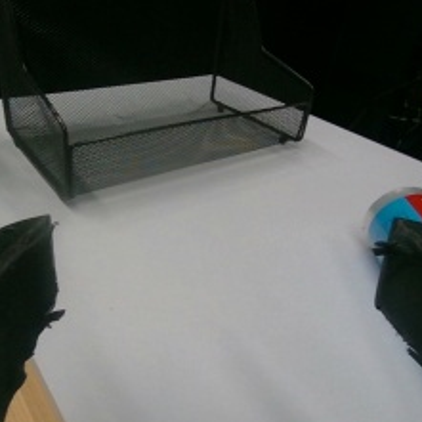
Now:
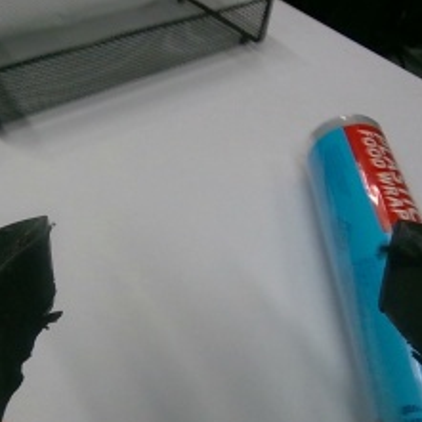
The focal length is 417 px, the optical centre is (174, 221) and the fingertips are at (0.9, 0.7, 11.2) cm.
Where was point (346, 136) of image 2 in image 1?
[410, 203]
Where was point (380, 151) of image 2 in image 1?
out of view
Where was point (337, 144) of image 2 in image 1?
[401, 210]
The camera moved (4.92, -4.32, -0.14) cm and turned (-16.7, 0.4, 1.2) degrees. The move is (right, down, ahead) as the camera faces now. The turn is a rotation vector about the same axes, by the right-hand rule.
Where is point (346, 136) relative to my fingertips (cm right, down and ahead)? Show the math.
Match in image 1: (410, 203)
Lens distortion: small
Without the rotation = (410, 203) rotated by (16.7, -0.4, -1.2) degrees = (418, 71)
Parallax in x = 418 - 346 = 72 px
Pixels from centre = 418 - 174 = 244 px
Depth = (focal length · move right - pixels from centre · move ahead) / parallax = (417 · 4.92 - 244 · (-0.14)) / 72 = (2051.64 - (-34.16)) / 72 = 2085.8 / 72 = 29.0 cm
Right of the camera = (x - centre x) · depth / focal length = (346 - 174) · 29.0 / 417 = 12.0 cm
Down from the camera = (y - centre y) · depth / focal length = (136 - 221) · 29.0 / 417 = -5.9 cm
From the fingertips = (right, down, depth) - fingertips = (12.0, -5.9, 29.0) - (0.9, 0.7, 11.2) = (11.1, -6.6, 17.8) cm
Between the fingers? no
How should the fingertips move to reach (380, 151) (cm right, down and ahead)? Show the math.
Match in image 1: out of view, so can't triangulate
Estimated depth ≈ 27.7 cm
Right of the camera = (x - centre x) · depth / focal length = (380 - 174) · 27.7 / 417 = 13.7 cm
Down from the camera = (y - centre y) · depth / focal length = (151 - 221) · 27.7 / 417 = -4.6 cm
From the fingertips = (right, down, depth) - fingertips = (13.7, -4.6, 27.7) - (0.9, 0.7, 11.2) = (12.8, -5.3, 16.5) cm
Between the fingers? no
